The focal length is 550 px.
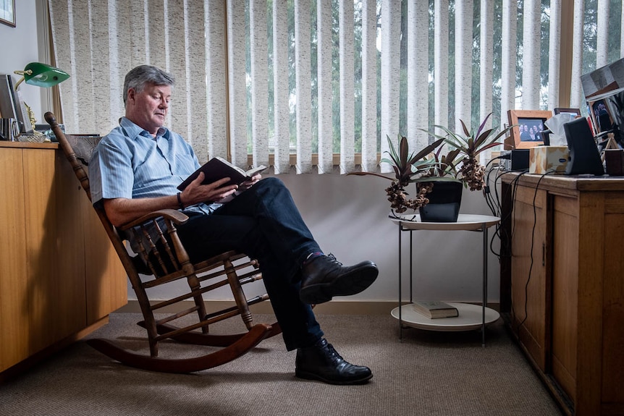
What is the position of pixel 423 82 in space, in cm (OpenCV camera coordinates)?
(52, -59, 259)

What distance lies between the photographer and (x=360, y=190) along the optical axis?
2715 millimetres

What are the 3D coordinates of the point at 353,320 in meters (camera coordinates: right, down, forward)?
(0.20, 0.54, 2.64)

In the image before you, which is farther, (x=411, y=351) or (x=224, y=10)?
(x=224, y=10)

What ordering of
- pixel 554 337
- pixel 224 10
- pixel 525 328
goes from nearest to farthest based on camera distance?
1. pixel 554 337
2. pixel 525 328
3. pixel 224 10

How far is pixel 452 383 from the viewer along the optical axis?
1.83 m

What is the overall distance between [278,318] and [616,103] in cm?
129

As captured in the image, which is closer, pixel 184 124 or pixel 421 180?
pixel 421 180

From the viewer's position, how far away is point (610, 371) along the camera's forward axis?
4.60 ft

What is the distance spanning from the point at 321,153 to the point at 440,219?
714 mm

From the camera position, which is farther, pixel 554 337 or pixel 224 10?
pixel 224 10

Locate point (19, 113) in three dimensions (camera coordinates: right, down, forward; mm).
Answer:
(-1153, -371, 2174)

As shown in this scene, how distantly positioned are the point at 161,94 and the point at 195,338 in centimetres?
101

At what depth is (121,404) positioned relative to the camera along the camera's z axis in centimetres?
170

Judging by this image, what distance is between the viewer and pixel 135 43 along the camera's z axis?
8.70 ft

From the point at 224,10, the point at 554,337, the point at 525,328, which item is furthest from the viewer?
the point at 224,10

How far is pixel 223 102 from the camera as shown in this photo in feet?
8.79

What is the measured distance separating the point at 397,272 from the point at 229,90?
1.21m

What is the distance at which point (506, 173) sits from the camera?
2314 mm

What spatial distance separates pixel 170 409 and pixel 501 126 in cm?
189

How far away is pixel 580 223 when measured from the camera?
1.39 m

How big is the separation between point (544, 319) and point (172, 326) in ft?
4.96

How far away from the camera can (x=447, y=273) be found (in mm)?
2701
